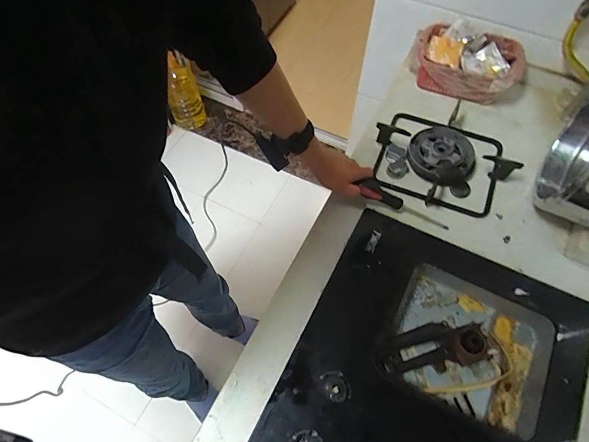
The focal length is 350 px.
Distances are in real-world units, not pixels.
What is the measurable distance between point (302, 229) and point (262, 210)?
209 millimetres

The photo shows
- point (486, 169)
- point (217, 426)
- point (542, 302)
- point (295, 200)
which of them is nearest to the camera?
point (217, 426)

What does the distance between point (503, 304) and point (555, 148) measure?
0.317 meters

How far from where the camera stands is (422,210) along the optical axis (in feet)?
2.270

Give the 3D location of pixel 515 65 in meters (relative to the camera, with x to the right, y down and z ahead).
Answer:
(0.464, -0.323, 0.774)

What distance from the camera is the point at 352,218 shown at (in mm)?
679

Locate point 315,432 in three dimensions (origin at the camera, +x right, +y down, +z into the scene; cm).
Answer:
(3.3, 31.7, 50.7)

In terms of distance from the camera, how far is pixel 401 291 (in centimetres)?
62.6

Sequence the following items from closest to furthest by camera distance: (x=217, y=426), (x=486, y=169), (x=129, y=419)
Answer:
(x=217, y=426) < (x=486, y=169) < (x=129, y=419)

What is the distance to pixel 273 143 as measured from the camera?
0.610m

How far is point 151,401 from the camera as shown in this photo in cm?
123.8

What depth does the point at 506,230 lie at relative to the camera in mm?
674

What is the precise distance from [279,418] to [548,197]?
620mm

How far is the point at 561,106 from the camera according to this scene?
0.821 meters

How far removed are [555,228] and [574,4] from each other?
1.393 ft

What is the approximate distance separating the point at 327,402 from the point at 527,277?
0.416 metres

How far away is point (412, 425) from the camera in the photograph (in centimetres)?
50.0

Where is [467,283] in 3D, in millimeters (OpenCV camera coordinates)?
(311, 114, 633)

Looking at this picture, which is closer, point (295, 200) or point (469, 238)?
point (469, 238)

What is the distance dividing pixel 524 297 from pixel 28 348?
2.522ft

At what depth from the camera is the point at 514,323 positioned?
64.4 cm

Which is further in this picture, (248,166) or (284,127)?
(248,166)

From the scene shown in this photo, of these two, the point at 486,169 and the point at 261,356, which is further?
the point at 486,169
